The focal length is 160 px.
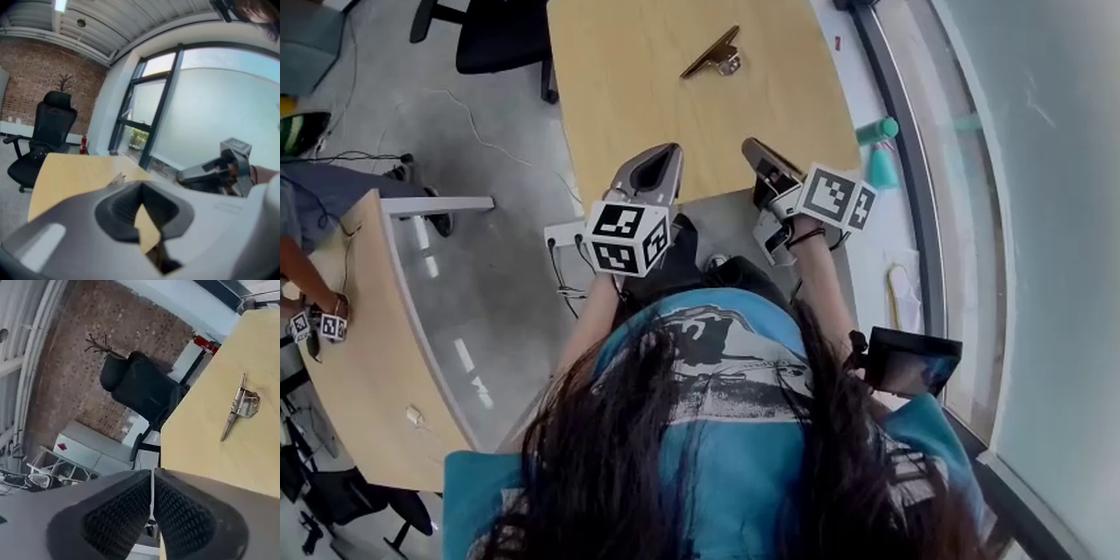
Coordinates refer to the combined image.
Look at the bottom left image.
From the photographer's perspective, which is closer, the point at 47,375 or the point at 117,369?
the point at 117,369

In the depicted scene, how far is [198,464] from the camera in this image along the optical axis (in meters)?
0.408

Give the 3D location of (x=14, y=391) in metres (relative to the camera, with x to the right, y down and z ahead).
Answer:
(-2.677, -0.511, 3.057)

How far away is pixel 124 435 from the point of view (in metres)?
3.479

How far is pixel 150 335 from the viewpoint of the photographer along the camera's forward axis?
7.753 feet

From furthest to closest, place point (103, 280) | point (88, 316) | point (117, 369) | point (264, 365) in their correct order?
point (88, 316) → point (103, 280) → point (117, 369) → point (264, 365)

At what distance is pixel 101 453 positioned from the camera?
3.096 metres

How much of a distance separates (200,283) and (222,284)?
0.209 metres

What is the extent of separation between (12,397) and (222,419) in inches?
159.40

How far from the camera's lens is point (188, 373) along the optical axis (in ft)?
8.560

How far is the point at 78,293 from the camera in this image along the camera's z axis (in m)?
2.075

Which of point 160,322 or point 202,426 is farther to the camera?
point 160,322

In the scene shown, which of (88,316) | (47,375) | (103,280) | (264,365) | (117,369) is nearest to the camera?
(264,365)

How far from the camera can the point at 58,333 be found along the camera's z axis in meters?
2.447

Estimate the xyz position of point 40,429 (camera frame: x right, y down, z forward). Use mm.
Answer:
(-2309, 274, 3622)

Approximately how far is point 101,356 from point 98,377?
382mm

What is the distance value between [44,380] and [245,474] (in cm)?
346.4

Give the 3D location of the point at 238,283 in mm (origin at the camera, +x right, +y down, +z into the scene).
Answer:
(859, -1166, 987)

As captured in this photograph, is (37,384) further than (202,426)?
Yes

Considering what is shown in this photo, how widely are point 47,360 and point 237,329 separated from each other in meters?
3.153

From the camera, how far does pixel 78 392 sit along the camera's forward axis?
3014 mm

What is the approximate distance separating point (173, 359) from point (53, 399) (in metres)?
2.453

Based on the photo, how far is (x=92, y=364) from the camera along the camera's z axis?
2695 mm
